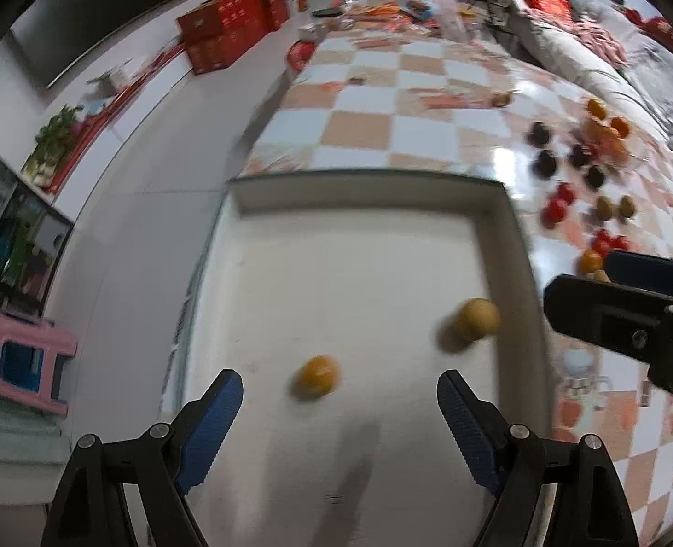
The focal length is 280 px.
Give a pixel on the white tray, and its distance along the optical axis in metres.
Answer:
(507,238), 0.180 metres

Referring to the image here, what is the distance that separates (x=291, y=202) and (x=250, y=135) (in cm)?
113.0

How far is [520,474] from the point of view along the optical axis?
0.046 m

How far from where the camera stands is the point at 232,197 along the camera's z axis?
0.649ft

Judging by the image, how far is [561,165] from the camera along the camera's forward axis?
0.229 meters

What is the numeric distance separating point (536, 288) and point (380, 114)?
0.755 ft

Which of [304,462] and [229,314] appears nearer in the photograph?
[304,462]

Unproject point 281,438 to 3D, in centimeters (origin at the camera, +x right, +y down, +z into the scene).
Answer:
(-3.4, 9.8, 14.8)

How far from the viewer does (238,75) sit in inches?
56.39

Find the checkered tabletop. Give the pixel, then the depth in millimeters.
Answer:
(374, 115), 268 millimeters

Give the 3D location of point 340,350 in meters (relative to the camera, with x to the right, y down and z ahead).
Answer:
(0.003, 0.047, 0.169)

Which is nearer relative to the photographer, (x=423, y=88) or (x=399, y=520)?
(x=399, y=520)

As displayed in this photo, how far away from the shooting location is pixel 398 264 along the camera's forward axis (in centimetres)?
19.1

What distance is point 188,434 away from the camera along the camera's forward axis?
0.066m

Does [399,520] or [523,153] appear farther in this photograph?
[523,153]

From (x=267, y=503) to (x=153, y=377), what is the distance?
2.795 ft

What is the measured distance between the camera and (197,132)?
1.195m

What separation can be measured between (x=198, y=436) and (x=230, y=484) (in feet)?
0.361

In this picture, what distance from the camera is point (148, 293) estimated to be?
861 millimetres
